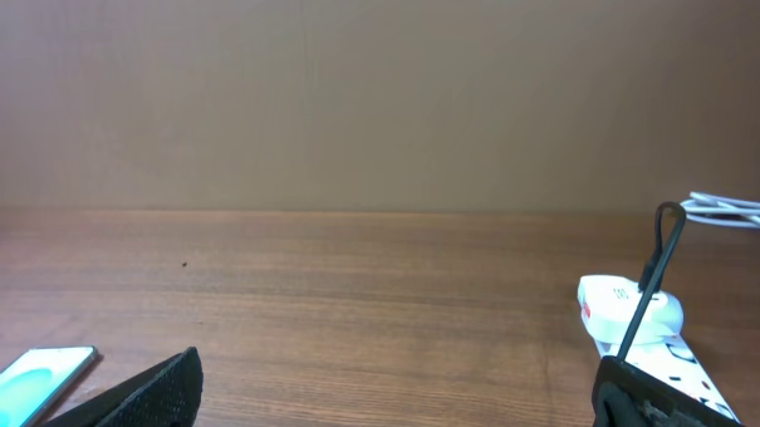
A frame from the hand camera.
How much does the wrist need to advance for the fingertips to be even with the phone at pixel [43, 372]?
Still 189mm.

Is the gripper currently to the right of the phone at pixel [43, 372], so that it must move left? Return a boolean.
True

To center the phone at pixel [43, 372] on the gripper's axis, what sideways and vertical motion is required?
Move the gripper 306mm left and 188mm down.

